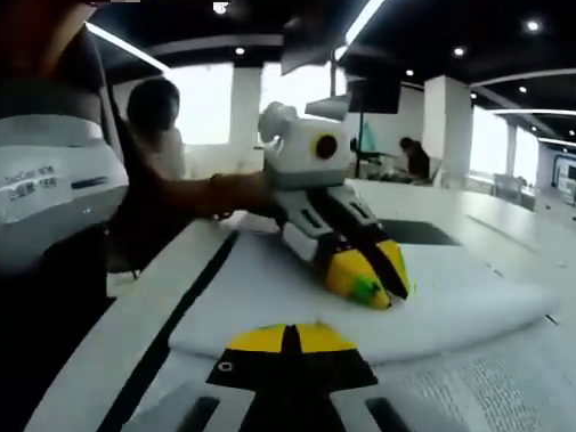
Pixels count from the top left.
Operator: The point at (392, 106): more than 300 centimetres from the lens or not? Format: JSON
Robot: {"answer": false}
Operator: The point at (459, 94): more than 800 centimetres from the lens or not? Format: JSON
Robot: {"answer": false}
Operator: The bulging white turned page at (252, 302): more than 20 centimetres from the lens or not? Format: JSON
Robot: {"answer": false}
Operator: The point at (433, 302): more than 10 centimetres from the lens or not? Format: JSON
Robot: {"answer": true}
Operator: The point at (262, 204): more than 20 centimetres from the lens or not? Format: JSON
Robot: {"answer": true}
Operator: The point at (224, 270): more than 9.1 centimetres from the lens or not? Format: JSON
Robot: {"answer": true}
